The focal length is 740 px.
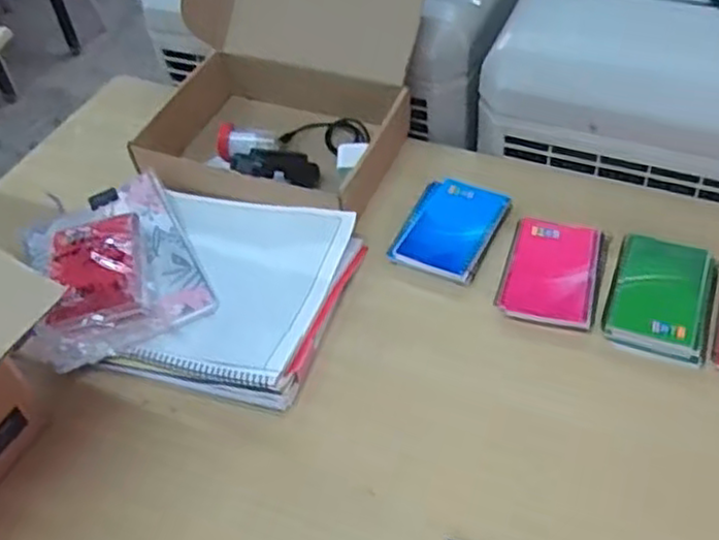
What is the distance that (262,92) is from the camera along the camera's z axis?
42.67 inches

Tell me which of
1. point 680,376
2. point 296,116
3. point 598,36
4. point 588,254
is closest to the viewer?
point 680,376

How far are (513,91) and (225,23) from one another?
0.416 m

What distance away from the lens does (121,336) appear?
71.8 centimetres

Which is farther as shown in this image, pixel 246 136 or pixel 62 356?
pixel 246 136

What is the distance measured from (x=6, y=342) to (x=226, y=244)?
379 mm

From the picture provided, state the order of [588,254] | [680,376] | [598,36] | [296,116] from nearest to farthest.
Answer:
[680,376], [588,254], [598,36], [296,116]

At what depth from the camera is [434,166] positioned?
0.929 metres

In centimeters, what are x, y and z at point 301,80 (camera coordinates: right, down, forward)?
(-8.5, -28.3, 109.9)

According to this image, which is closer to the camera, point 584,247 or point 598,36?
point 584,247

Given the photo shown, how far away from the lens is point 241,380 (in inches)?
27.53

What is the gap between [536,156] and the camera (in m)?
0.925

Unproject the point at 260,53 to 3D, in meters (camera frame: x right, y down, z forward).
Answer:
(-0.140, -0.308, 1.051)

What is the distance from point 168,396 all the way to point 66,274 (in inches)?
6.11

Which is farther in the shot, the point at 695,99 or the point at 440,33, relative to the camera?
the point at 440,33

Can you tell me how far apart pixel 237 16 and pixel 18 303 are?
2.215 ft

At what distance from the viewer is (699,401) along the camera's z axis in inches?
26.90

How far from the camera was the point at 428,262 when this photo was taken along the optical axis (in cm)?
78.9

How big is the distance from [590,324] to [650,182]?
0.258 m

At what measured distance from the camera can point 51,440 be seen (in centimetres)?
69.2

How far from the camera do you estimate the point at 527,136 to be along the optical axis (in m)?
0.903

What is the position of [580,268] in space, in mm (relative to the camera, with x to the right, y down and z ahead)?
(233, -1, 766)

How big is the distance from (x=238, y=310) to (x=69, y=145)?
0.398 meters
